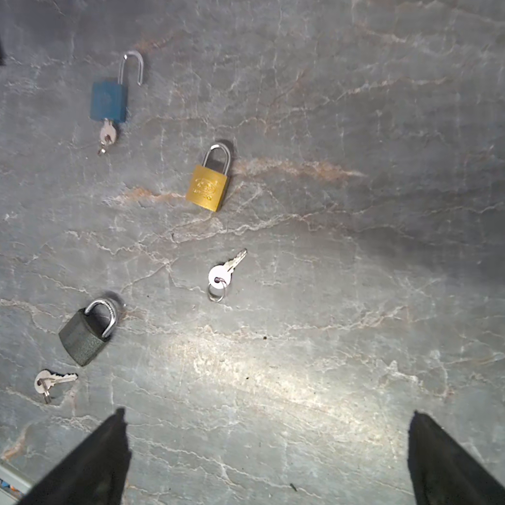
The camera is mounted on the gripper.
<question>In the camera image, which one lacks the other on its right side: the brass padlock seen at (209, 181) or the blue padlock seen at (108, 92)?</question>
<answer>The brass padlock</answer>
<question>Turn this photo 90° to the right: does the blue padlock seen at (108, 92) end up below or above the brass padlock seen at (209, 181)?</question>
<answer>Above</answer>
